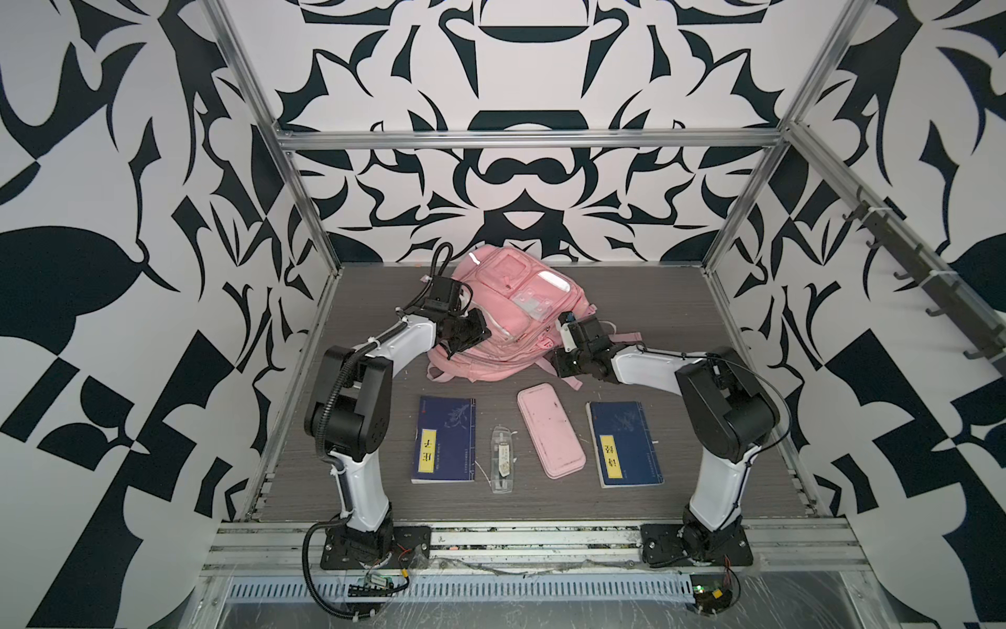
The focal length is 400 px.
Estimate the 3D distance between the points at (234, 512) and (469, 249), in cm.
86.1
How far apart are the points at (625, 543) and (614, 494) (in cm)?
8.7
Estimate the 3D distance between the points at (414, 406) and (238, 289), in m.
0.452
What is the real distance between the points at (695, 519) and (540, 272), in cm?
70.8
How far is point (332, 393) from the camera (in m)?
0.453
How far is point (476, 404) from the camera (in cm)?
94.5
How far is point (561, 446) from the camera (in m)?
0.860
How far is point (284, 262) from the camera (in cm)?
101.9
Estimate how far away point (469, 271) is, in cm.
114.7
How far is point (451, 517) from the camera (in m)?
0.793
